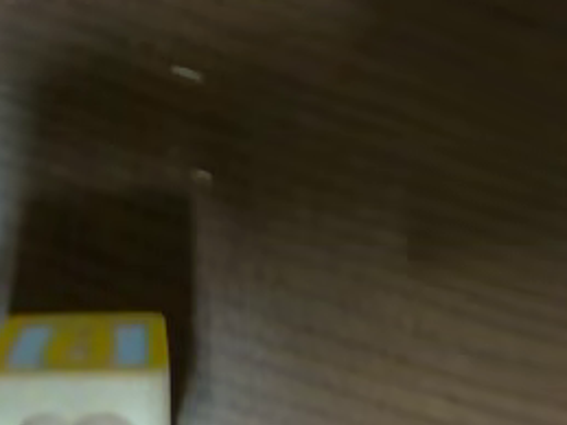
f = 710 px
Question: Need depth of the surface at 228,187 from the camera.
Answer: 12.8 centimeters.

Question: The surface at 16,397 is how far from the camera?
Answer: 9.6 centimeters.

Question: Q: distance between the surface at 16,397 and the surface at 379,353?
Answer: 6.9 centimeters.

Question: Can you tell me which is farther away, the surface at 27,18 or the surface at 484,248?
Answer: The surface at 484,248.

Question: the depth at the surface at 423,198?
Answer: 13.5 centimeters.

